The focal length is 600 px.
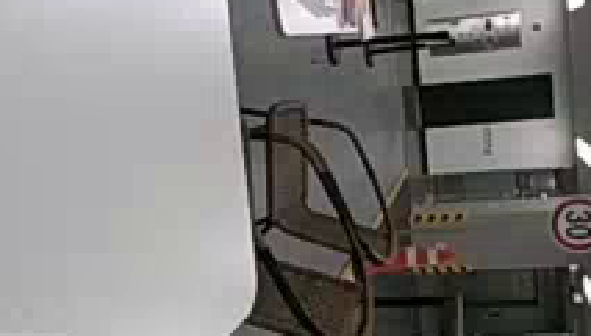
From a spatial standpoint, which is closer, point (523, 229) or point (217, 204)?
point (217, 204)

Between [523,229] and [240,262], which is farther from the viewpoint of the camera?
[523,229]

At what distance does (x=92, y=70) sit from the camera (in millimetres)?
426

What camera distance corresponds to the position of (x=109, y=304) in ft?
1.410

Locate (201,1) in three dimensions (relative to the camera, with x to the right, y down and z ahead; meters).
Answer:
(-0.090, -0.161, 0.584)

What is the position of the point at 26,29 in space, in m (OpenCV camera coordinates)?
(-0.159, -0.083, 0.370)

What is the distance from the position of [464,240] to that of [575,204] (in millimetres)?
3543

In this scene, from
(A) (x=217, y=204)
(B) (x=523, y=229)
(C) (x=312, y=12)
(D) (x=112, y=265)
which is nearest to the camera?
(D) (x=112, y=265)

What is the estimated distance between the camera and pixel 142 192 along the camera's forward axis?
1.563ft

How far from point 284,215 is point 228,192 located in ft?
4.502

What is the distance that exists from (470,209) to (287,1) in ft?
23.962

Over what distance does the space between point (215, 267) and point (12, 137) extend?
26.5 centimetres

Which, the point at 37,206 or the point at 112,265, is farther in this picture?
the point at 112,265

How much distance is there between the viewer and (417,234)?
26.662ft

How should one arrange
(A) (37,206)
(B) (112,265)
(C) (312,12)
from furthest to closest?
(C) (312,12) > (B) (112,265) > (A) (37,206)

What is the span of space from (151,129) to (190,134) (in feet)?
0.199

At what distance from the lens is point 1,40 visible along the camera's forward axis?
0.350 meters

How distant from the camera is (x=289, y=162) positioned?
2033mm

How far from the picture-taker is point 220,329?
1.916ft

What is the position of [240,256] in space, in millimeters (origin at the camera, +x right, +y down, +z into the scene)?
(-56, 91, 635)

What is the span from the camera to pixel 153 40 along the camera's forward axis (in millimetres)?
503

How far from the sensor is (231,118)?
63.3 cm

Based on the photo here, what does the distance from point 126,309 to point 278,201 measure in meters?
1.512
